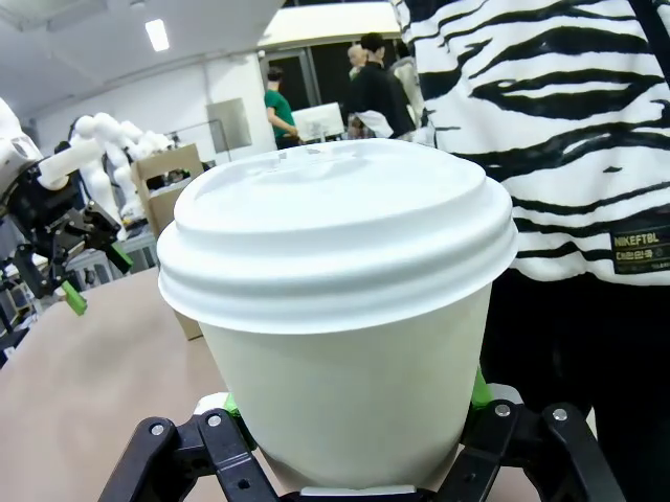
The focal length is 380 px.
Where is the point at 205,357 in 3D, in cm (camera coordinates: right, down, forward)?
(-14.5, 11.0, 40.0)

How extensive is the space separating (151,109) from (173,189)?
237.74 inches

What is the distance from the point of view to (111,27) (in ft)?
9.083

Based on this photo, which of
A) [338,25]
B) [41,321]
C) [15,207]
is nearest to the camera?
[15,207]

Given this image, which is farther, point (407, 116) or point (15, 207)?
point (407, 116)

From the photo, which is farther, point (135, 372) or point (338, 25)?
point (338, 25)

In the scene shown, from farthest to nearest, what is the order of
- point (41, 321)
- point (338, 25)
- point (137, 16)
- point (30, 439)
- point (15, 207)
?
point (338, 25) > point (137, 16) > point (41, 321) > point (15, 207) > point (30, 439)

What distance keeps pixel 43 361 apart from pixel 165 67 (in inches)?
244.41

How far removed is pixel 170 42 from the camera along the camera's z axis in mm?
4045

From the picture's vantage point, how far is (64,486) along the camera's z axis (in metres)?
0.224

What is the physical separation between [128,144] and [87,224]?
200.3cm

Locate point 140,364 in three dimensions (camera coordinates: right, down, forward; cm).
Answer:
(-23.4, 12.7, 40.5)

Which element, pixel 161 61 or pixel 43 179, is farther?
pixel 161 61

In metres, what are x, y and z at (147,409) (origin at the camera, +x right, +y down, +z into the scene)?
(-0.185, 0.148, 0.323)

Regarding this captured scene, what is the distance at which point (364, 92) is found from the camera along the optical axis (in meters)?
2.834

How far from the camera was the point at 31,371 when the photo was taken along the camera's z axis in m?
0.419

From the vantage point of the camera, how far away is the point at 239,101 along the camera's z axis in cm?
567.9

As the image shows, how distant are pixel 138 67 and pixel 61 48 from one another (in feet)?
7.071

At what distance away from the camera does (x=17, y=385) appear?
15.28 inches

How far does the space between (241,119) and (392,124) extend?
3619 mm

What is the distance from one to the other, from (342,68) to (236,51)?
1.890 m

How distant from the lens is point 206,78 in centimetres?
549.5

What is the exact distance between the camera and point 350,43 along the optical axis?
6088mm
